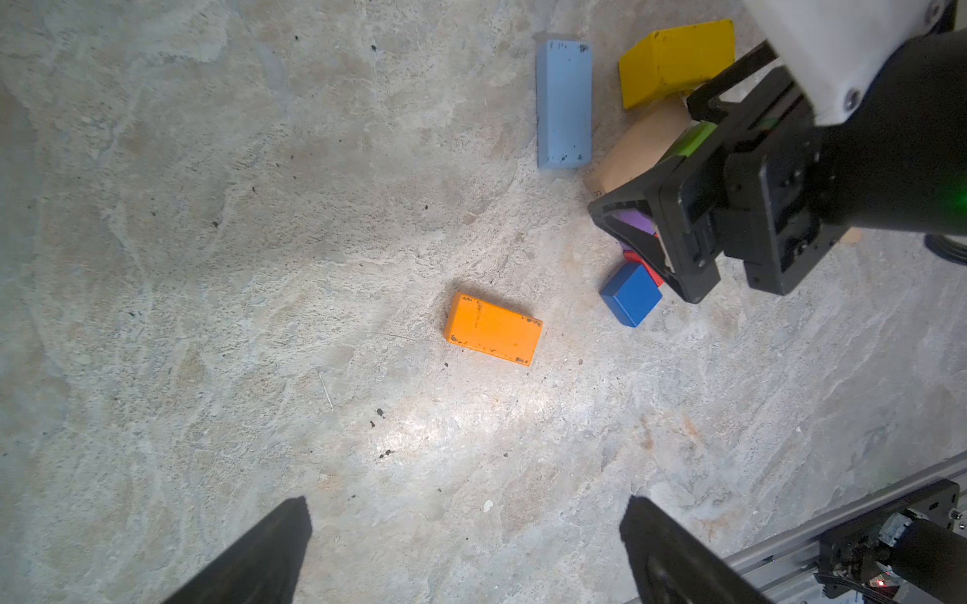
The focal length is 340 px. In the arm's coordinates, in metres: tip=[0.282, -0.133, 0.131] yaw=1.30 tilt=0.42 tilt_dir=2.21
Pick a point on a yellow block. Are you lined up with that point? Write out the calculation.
Yellow block: at (485, 328)
Going straight down, the gripper lands at: (411, 379)
Error right in the image ≈ 0.043 m
Error up in the image ≈ 0.031 m
Image right, in the arm's axes = (cos(yaw), sin(yaw)) = (cos(1.30), sin(1.30)) = (0.267, 0.964)
Image up, in the arm's axes = (-sin(yaw), cos(yaw)) = (-0.964, 0.267)
Move = error right × image right + error up × image up = 0.043 × (0.267, 0.964) + 0.031 × (-0.964, 0.267) = (-0.018, 0.050) m
Target = tip + move = (0.282, -0.133) + (-0.018, 0.050) = (0.264, -0.083) m
Length of the move = √((-0.018)² + 0.050²) = 0.053 m
Lined up (within 0.02 m)? 0.053 ≥ 0.02, so no
